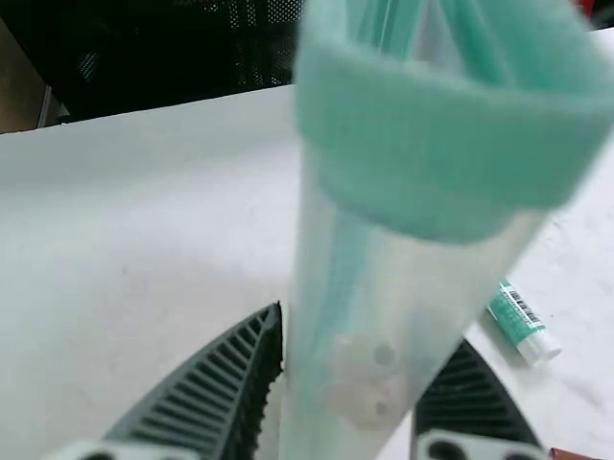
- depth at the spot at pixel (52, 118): 122.3 cm
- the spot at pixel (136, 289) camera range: 28.7 cm
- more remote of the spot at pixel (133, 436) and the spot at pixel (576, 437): the spot at pixel (576, 437)
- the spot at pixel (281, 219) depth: 32.5 cm
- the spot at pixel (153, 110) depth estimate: 42.3 cm
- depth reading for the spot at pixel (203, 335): 26.3 cm
